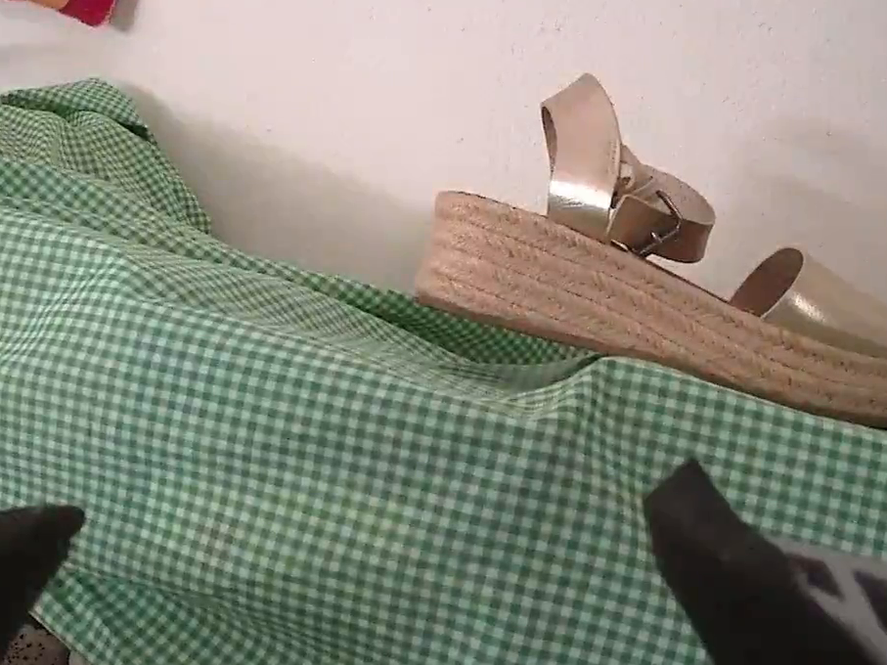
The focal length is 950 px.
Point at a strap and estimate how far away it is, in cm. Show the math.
Location: (599, 192)
Endpoints: (542, 115), (674, 260)
Apparent size = sqrt((674 - 542)^2 + (260 - 115)^2) = 196 px
Real size ≈ 9.0 cm
Distance = focal length * real size / apparent size = 950 * 9.0 / 196 = 43.6 cm
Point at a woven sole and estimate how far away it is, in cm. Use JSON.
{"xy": [504, 265], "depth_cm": 42.6}
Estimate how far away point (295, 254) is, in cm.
73.7
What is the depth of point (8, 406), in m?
0.380
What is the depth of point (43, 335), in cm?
38.3
